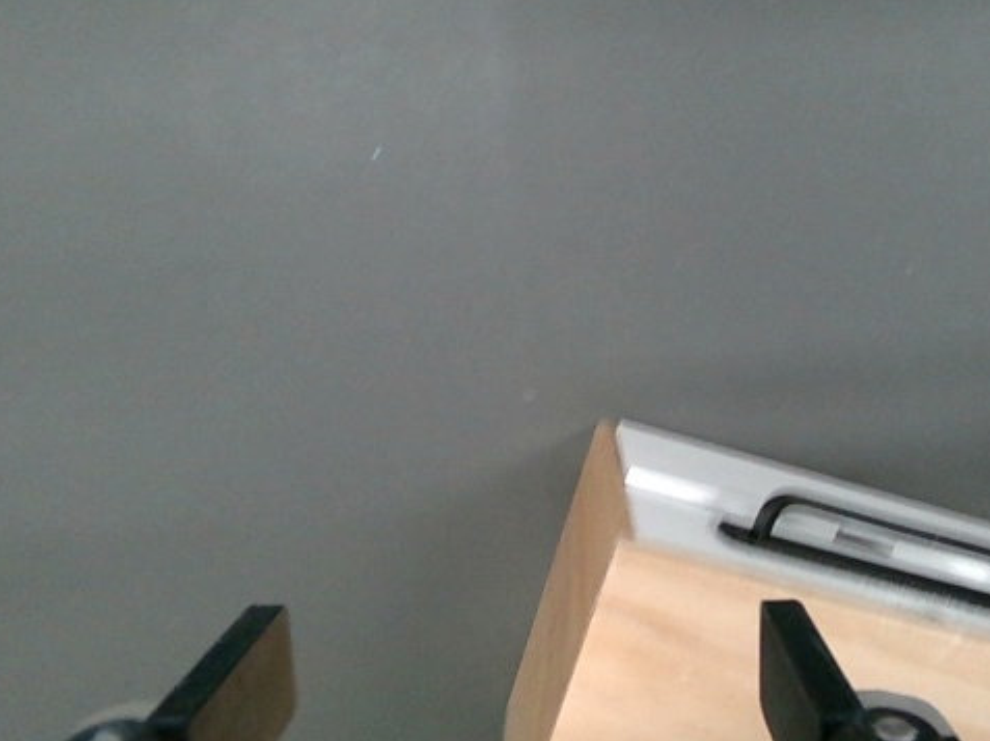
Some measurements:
How far left or right should I steer the arm to line up with the handle at pixel <874, 544>, in millimeters? -> right: 185 mm
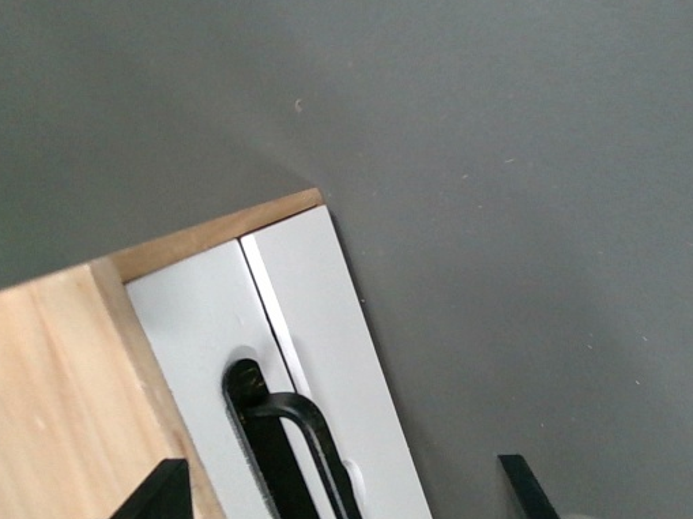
How far left or right should I steer the arm to line up with the handle at pixel <302, 484>, in millimeters? -> left: 29 mm
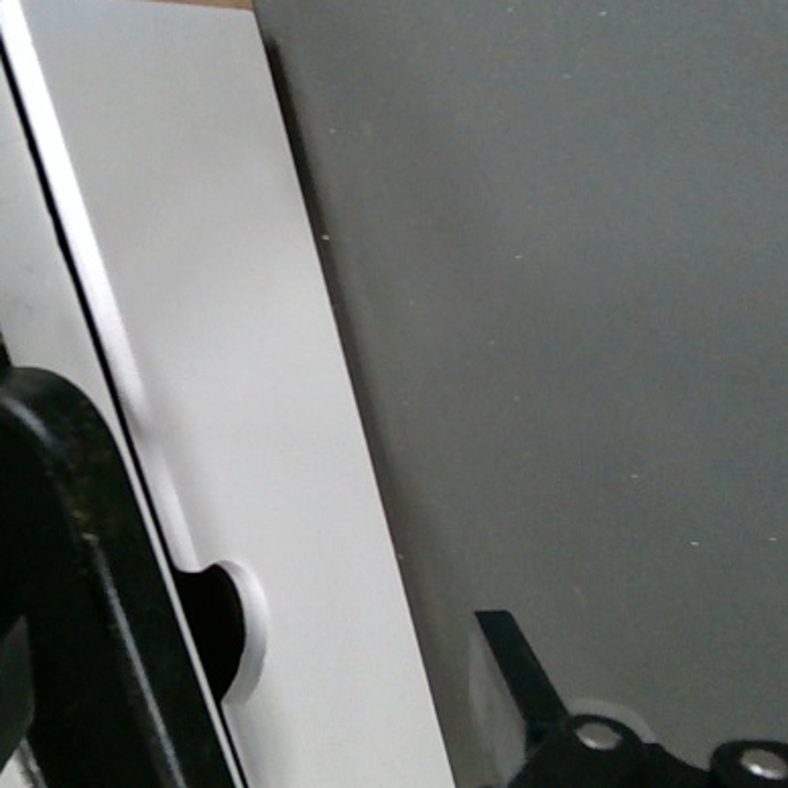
How far left or right should I steer the arm to line up with the black bar handle at pixel <63, 547>, in millimeters? -> left: 35 mm
